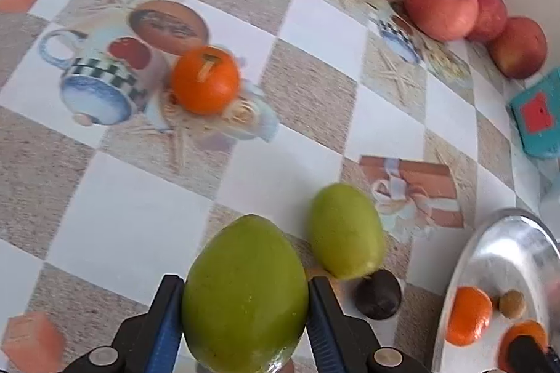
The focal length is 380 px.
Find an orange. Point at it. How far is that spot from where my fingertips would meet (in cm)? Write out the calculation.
Where the fingertips would meet: at (240, 284), depth ≈ 13.1 cm
Orange: at (204, 75), depth ≈ 18.0 cm
Ahead = object depth - fingertip depth = 18.0 - 13.1 = 4.9 cm
Right of the fingertips ≈ -1.7 cm
Down from the fingertips ≈ -8.9 cm
Straight-line distance = sqrt(ahead^2 + right^2 + down^2) = sqrt(4.9^2 + (-1.7)^2 + (-8.9)^2) = 10.3 cm
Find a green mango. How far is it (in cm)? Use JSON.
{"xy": [246, 295], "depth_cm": 10.0}
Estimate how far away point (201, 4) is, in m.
0.230
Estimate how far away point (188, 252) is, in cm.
18.2
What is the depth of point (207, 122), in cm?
20.7
